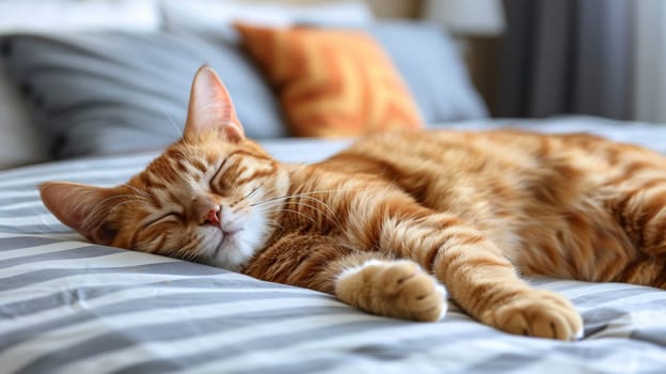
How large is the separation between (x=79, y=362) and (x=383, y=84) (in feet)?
6.72

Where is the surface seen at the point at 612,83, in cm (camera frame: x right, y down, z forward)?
(149, -55, 368)

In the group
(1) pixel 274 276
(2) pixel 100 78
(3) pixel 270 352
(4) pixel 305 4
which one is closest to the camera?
(3) pixel 270 352

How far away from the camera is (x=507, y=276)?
113 cm

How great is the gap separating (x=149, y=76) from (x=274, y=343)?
1573 mm

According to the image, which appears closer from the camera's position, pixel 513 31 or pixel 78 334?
pixel 78 334

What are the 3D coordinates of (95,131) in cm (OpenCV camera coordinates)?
(-70, -16, 205)

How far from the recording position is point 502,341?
35.3 inches

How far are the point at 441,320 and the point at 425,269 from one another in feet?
0.72

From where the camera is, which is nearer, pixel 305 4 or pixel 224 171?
pixel 224 171

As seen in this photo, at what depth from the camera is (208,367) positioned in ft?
2.59

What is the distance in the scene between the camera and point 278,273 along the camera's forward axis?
129 cm

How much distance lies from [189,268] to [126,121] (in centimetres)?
106

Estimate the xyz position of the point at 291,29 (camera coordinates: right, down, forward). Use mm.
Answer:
(-164, -628, 2758)

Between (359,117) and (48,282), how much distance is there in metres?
1.72

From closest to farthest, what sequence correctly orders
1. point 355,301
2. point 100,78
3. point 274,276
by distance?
point 355,301, point 274,276, point 100,78

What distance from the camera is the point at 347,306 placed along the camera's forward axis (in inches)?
41.1

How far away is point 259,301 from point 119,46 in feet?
5.02

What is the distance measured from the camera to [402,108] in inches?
106

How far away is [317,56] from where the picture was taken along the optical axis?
2637 millimetres

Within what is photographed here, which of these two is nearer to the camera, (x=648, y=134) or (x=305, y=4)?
(x=648, y=134)

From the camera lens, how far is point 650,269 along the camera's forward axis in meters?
1.38

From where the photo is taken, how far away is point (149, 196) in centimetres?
135
